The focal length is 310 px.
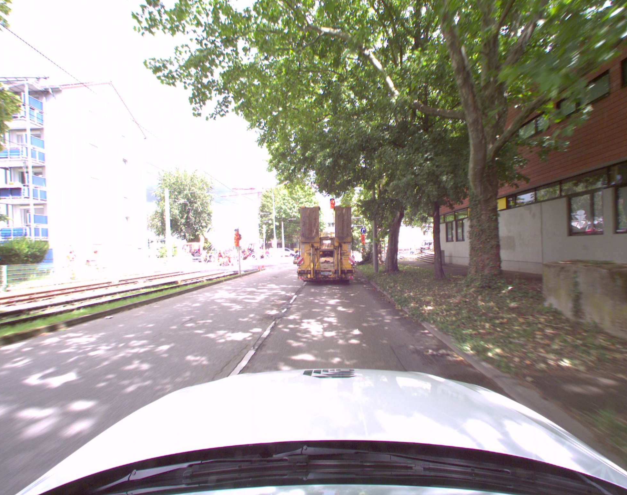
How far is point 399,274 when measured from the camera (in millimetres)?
14944

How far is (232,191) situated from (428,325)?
23.0m

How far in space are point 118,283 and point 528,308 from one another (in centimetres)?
1972

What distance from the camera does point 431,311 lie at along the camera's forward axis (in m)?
6.45

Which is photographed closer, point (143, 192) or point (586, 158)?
point (586, 158)

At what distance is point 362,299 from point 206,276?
1507 centimetres

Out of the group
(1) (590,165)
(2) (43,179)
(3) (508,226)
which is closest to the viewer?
(1) (590,165)

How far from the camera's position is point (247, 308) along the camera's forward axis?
8413mm

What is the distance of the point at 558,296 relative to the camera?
5.42m

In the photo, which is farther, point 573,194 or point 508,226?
point 508,226

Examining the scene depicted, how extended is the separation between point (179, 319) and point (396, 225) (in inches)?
446

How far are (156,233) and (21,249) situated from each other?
4786 centimetres

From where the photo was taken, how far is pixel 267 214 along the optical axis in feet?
223

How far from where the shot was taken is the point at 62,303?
10663 millimetres

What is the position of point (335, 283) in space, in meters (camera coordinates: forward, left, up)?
(14.66, -1.06, -1.67)

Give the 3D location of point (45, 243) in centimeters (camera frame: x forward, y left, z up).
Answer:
(1959, 1623, 24)

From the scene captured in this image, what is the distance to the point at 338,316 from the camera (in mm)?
7188

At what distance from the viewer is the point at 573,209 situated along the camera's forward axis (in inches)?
465

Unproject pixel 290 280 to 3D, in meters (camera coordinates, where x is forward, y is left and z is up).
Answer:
(16.27, 1.16, -1.71)

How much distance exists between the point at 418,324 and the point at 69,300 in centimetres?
1252

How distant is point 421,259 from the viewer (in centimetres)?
3266

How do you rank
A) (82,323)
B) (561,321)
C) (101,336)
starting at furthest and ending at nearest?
(82,323) → (101,336) → (561,321)

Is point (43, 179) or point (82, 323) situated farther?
point (43, 179)
